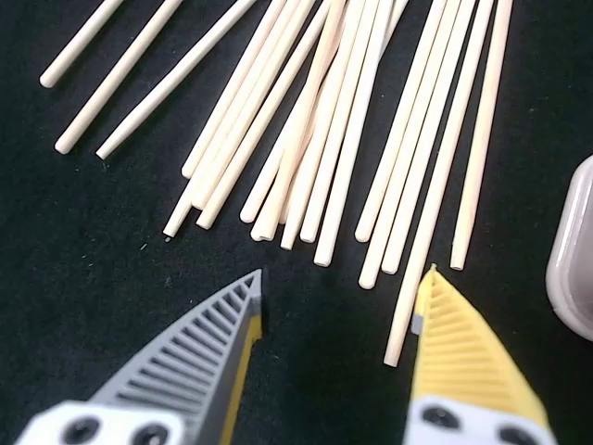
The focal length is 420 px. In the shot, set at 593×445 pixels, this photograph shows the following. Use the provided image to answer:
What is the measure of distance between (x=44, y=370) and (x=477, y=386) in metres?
0.154

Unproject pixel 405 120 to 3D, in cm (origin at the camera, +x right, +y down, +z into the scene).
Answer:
(4.8, -4.4, 18.2)

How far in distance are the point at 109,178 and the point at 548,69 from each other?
7.83 inches

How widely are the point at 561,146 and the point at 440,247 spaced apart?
0.069 metres

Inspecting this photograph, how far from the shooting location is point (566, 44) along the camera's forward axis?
0.618ft

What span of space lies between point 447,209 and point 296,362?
0.281ft

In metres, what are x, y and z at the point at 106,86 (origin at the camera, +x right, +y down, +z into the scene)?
(-0.085, -0.061, 0.188)

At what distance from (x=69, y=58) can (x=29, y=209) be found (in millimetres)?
71

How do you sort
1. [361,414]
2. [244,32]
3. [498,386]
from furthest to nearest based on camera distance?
1. [244,32]
2. [361,414]
3. [498,386]

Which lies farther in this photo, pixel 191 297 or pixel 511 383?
pixel 191 297

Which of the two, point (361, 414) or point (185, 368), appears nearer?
point (185, 368)

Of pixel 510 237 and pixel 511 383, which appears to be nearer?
pixel 511 383

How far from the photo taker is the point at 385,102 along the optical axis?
7.31 inches

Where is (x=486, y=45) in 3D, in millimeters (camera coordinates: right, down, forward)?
(86, -80, 190)

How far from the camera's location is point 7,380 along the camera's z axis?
0.521 ft

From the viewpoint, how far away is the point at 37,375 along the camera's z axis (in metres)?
0.159

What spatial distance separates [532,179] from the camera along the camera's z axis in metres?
0.172

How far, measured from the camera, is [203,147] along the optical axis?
18.1 centimetres

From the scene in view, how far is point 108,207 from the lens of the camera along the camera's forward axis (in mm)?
178

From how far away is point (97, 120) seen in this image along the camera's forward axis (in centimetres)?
18.9

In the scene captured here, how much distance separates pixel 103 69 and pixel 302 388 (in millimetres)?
166

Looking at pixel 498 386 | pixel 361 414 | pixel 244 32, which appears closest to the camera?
pixel 498 386

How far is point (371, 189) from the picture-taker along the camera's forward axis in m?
0.174
